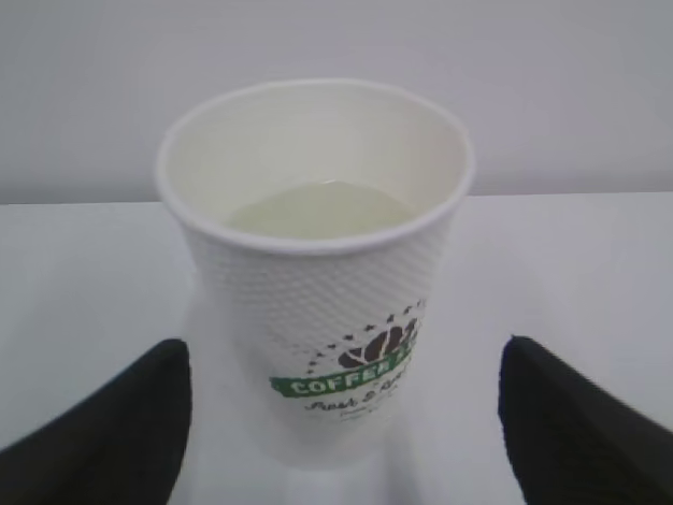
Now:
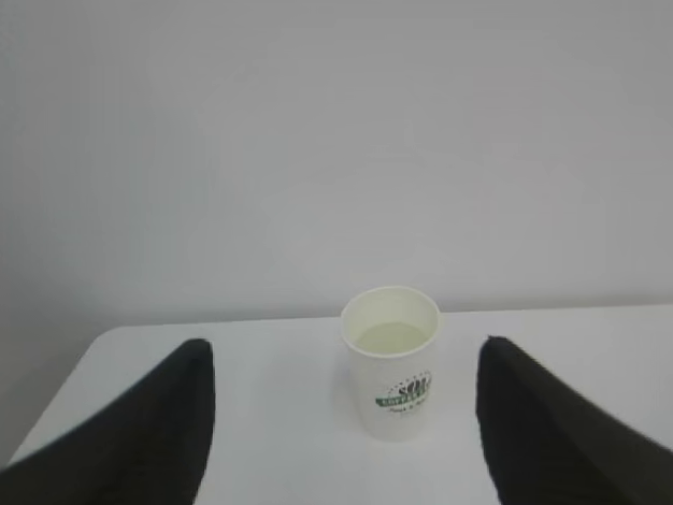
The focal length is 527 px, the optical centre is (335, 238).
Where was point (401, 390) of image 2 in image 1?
[347, 356]
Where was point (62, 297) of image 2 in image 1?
out of view
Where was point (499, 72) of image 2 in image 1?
out of view
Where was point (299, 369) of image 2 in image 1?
[116, 295]
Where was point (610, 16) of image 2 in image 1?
out of view
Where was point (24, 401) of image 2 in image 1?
out of view
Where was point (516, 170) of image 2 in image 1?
out of view
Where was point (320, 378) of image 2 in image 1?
[160, 316]
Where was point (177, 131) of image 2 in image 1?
out of view
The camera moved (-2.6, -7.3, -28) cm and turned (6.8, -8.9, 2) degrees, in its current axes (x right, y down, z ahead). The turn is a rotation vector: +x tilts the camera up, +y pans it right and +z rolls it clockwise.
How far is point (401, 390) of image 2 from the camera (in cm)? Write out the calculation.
In image 1: (347, 356)
Lens distortion: small
Corrected for the turn = (347, 356) rotated by (-6.8, 8.9, -2) degrees = (437, 425)
Shift in x = 437 - 401 = 36 px
Pixels from centre = 437 - 335 = 102 px
Depth = (focal length * move right - pixels from centre * move ahead) / shift = (527 * (-2.6) - 102 * (-28)) / 36 = (-1370.2 - (-2856)) / 36 = 1485.8 / 36 = 41.3 cm
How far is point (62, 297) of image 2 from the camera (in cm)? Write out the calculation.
In image 1: out of view, so can't triangulate
Depth by eye ~ 64.3 cm
